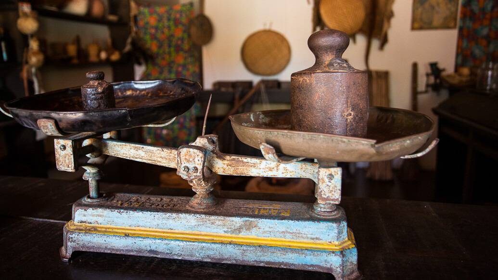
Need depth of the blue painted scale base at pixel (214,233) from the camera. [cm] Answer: 76.3
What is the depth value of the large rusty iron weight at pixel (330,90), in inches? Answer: 27.4
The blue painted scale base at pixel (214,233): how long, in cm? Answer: 40.6
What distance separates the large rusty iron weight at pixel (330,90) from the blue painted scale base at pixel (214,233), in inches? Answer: 10.1
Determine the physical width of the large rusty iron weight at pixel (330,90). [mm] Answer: 100
